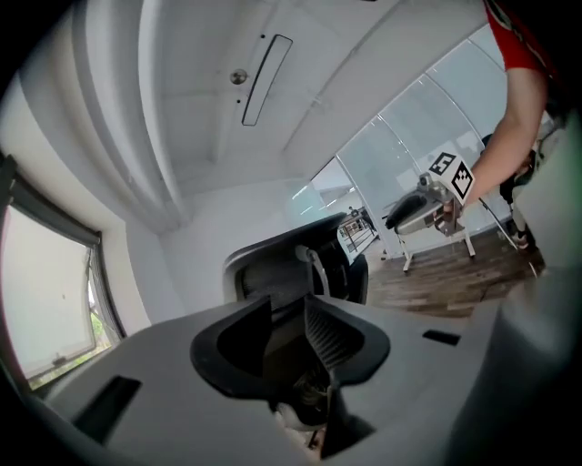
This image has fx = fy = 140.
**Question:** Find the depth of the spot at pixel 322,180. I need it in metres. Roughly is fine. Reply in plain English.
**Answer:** Around 3.2 m.

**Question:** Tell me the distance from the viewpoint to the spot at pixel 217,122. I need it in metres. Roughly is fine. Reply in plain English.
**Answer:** 1.9 m or so.

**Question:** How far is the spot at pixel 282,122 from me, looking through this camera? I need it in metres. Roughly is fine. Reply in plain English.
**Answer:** Roughly 2.6 m.

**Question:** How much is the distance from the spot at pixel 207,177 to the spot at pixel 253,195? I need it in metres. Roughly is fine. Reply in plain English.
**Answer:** Best guess: 1.0 m.

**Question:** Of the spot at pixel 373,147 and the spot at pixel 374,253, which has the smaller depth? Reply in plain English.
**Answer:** I'd say the spot at pixel 373,147.

